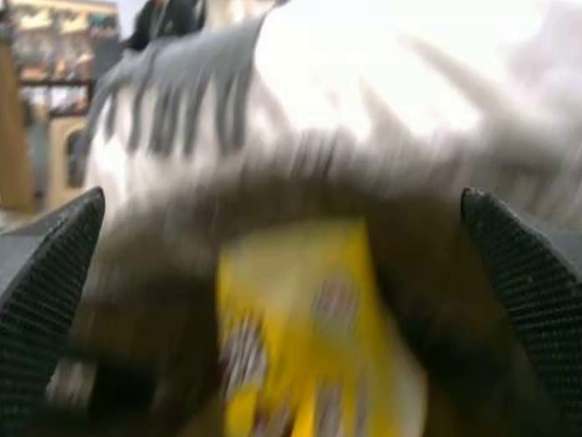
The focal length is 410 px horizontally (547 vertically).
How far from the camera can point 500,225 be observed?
109 millimetres

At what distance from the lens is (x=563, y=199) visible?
17.7 centimetres

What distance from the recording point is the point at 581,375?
0.085 metres

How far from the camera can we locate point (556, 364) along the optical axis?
9.1 centimetres

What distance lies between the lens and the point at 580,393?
85mm

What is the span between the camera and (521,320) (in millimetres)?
102

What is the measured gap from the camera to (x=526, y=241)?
0.324 ft

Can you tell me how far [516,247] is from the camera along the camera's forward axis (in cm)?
10.2
